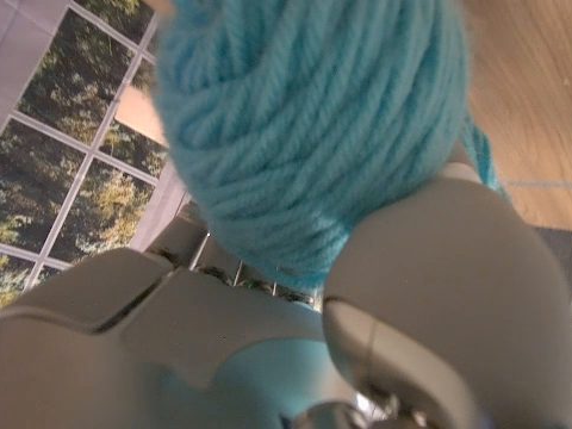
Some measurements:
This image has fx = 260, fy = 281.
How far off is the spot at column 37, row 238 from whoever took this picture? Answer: 473 millimeters.
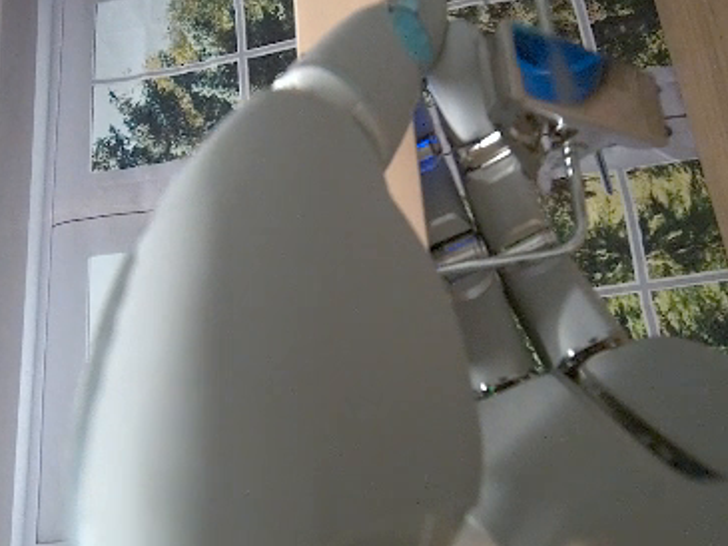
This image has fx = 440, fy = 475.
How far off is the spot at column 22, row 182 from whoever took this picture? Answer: 560 millimeters.
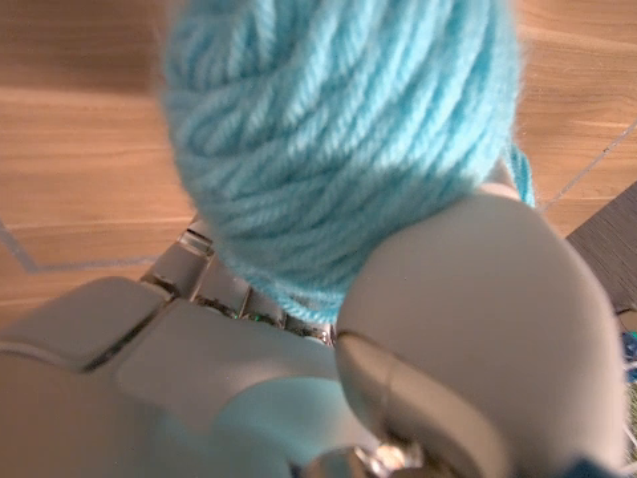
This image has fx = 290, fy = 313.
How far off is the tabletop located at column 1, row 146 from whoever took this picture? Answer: 290 millimeters.
